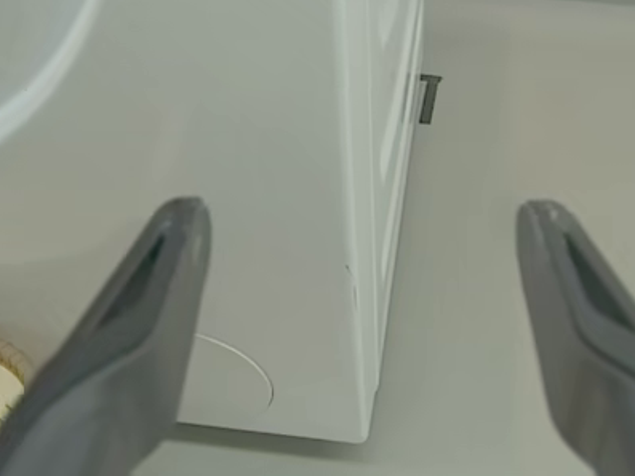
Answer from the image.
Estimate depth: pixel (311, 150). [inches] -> About 12.3 in
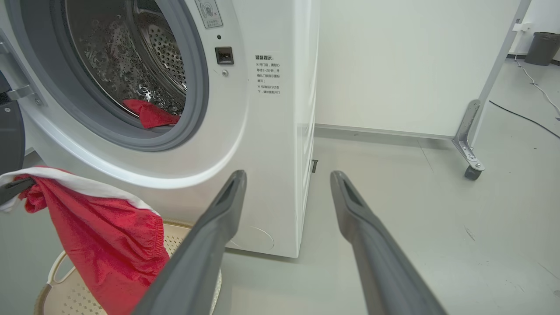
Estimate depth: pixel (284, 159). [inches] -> About 12.7 in
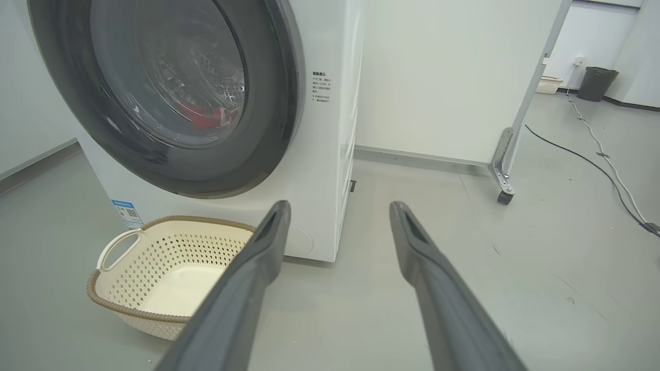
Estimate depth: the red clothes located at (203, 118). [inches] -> About 21.2 in
